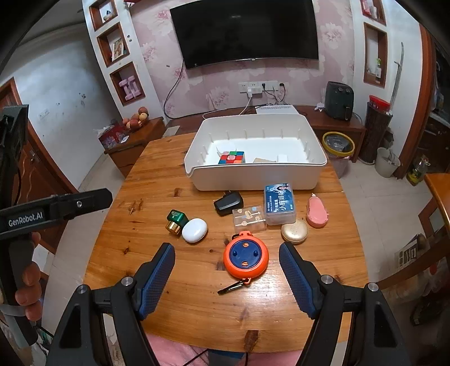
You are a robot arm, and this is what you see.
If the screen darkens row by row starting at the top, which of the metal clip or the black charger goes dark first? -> The black charger
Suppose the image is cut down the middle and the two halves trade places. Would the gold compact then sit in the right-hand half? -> No
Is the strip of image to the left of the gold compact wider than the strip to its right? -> Yes
